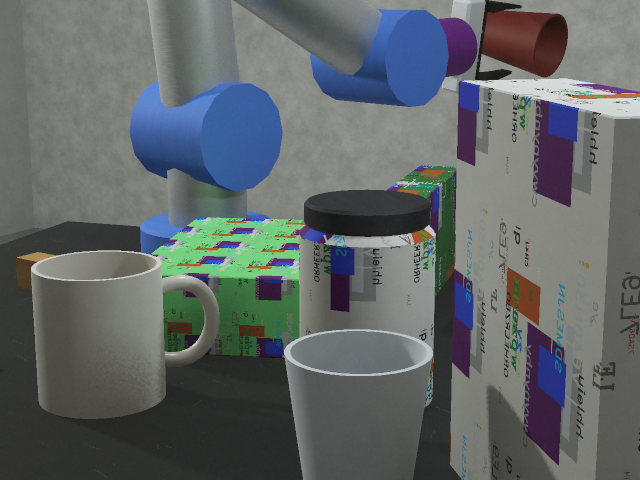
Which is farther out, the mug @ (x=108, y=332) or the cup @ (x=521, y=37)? The cup.
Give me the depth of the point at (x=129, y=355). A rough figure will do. Approximately 69 centimeters.
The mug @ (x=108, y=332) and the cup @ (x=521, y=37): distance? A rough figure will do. Approximately 84 centimeters.
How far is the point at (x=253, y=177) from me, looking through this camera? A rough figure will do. Approximately 107 centimeters.
